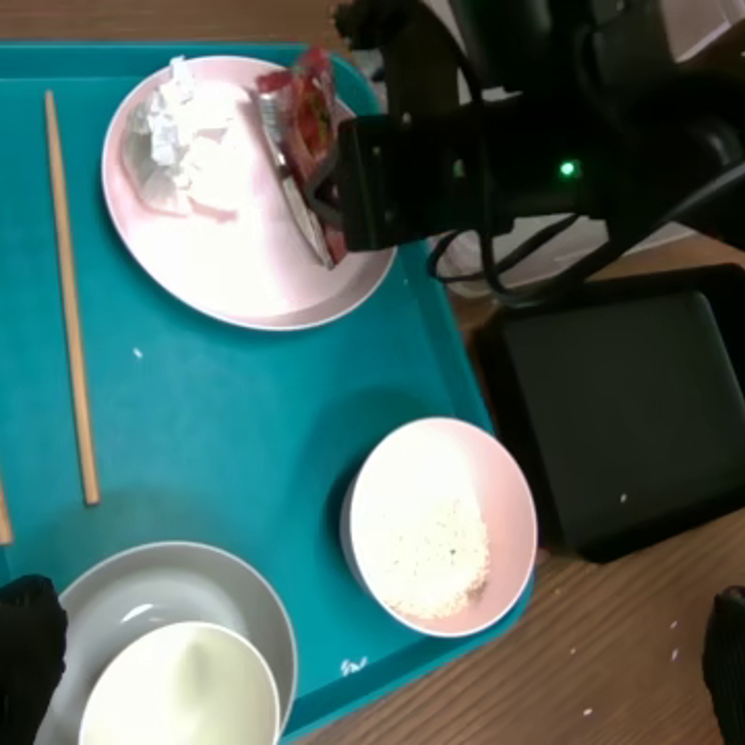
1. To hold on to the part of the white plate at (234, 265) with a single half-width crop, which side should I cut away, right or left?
Right
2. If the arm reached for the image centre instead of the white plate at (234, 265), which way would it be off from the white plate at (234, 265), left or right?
Right
